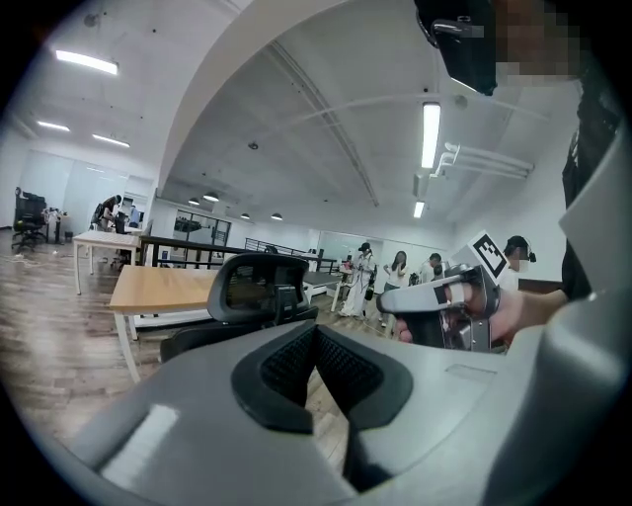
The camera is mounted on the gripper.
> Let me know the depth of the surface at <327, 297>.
3.9 m
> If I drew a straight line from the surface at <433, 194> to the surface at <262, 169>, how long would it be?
5.1 m
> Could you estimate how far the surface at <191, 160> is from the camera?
3.7 m
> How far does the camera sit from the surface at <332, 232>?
5.7 m
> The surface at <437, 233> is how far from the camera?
4.3 m
